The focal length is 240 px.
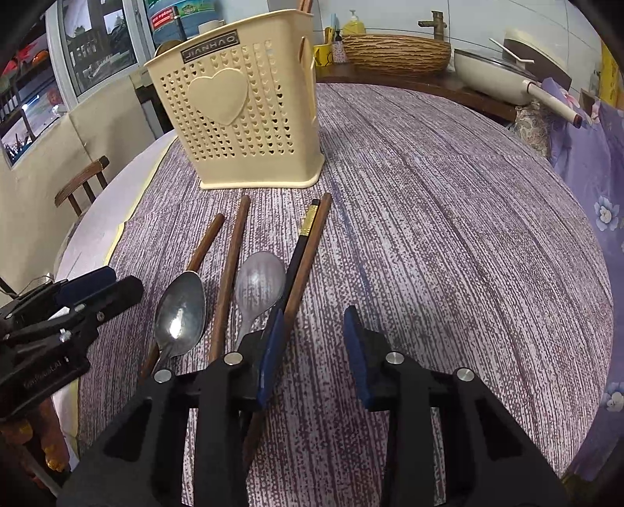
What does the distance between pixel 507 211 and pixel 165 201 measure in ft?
1.188

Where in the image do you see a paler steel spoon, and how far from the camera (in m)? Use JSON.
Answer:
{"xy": [259, 286], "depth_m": 0.139}

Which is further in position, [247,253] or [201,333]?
[247,253]

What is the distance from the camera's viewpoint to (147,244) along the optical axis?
7.72 inches

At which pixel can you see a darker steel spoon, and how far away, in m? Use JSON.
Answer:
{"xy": [181, 312], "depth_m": 0.123}

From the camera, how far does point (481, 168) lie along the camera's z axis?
21.1cm

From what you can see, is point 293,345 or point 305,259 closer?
point 293,345

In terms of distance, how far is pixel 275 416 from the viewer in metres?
0.100

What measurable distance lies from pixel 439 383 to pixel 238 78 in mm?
209

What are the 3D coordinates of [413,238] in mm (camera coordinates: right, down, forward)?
(72, -9, 160)

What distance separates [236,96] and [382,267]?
6.49 inches

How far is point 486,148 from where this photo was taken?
0.242 m

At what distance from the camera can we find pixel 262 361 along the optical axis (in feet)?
0.249

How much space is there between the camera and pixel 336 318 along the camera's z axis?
0.132m

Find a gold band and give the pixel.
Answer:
(309, 220)

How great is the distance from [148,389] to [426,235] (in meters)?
0.183

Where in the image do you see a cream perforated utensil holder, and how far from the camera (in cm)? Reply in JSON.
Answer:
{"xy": [249, 105], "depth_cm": 15.5}

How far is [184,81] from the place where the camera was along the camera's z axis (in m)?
0.137

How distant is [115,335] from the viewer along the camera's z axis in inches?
5.32

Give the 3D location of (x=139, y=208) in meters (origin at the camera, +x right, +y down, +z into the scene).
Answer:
(-0.217, -0.054, 0.240)

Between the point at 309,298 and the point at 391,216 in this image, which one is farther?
the point at 391,216

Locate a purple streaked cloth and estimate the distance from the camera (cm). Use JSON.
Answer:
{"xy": [448, 234], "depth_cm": 16.0}
